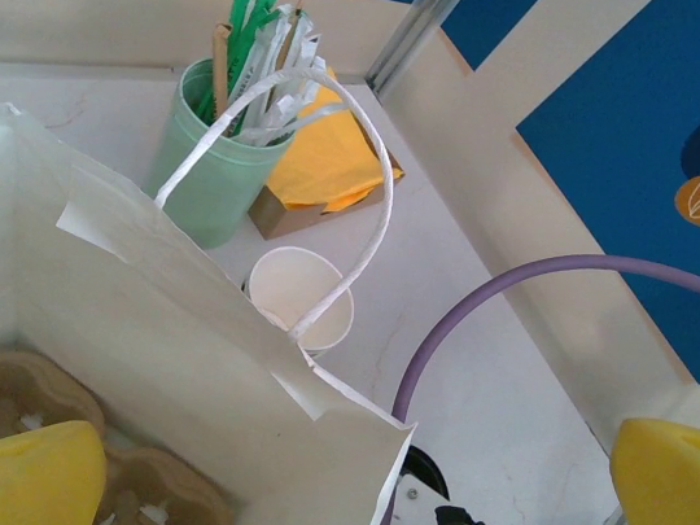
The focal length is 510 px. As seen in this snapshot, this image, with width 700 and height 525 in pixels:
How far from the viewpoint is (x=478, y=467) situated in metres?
0.56

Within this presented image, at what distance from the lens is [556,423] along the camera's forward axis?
0.66 meters

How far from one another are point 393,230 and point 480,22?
0.35 meters

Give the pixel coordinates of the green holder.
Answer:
(211, 154)

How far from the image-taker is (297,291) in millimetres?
442

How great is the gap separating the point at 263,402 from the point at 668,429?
0.713ft

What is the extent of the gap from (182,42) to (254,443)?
52.4cm

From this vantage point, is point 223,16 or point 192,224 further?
point 223,16

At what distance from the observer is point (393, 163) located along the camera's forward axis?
66.6cm

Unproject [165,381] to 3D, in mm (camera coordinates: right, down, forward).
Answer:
(-113, 73, 312)

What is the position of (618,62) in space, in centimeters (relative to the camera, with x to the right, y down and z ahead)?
(33.6, -25.0, 63.0)

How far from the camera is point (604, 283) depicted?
69.6 centimetres

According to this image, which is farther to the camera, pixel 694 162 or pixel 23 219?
pixel 694 162

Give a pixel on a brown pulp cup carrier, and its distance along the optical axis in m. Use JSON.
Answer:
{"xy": [153, 517], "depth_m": 0.372}

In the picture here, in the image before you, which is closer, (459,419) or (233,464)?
(233,464)

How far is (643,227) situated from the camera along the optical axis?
64.7 cm

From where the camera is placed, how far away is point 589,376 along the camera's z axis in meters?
0.74

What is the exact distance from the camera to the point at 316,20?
2.344 ft

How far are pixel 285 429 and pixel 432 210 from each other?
0.53 metres
